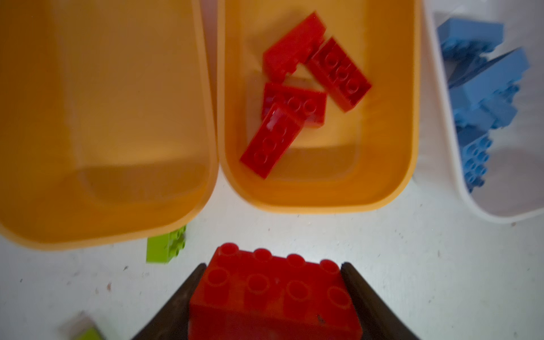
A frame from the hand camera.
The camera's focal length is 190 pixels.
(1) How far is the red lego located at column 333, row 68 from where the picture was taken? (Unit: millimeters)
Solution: 194 mm.
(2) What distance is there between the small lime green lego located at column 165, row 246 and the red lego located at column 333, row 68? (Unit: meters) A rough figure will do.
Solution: 0.23 m.
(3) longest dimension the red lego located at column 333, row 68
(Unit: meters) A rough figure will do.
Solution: 0.06 m.
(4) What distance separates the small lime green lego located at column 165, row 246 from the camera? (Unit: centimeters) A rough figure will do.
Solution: 17 cm.
